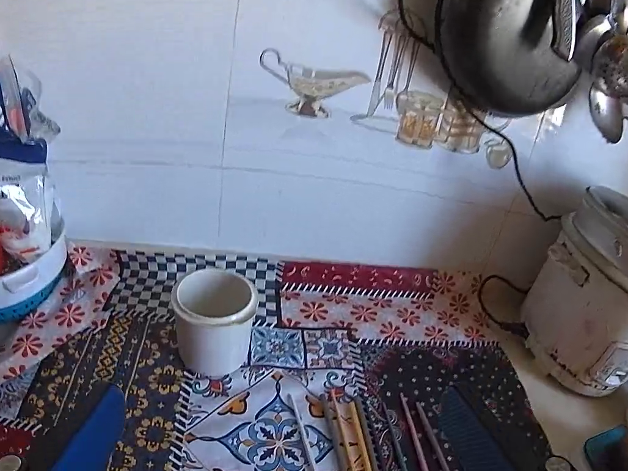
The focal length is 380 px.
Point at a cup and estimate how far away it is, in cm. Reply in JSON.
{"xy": [215, 321], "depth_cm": 35.8}
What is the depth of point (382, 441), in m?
0.370
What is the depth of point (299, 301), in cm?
53.8
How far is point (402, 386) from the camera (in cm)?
43.5
